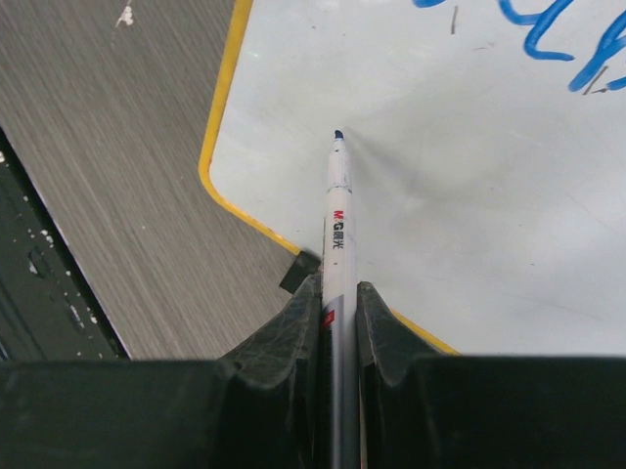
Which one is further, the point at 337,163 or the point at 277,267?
the point at 277,267

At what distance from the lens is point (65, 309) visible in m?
0.275

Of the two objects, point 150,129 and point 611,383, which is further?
point 150,129

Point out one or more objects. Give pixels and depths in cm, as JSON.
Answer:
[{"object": "white marker", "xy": [337, 225], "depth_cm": 13.1}, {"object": "board", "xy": [525, 244], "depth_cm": 17.4}]

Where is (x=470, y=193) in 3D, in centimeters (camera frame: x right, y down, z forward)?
(6.6, -1.7, 17.1)

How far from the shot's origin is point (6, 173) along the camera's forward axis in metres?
0.274

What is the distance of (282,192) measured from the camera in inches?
8.82

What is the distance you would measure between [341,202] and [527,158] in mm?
73

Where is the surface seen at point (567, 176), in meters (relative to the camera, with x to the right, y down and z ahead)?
(0.093, -0.021, 0.147)

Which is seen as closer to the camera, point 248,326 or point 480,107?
point 480,107

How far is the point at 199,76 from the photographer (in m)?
0.268

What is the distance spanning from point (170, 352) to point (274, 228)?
10.7cm

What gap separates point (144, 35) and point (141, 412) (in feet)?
0.939

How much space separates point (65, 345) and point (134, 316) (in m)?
0.047

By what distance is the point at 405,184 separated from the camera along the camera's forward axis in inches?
7.26

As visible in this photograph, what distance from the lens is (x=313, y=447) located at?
9.6 cm

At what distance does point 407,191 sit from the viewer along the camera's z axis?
18.6 cm

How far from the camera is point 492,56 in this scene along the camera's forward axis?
132mm
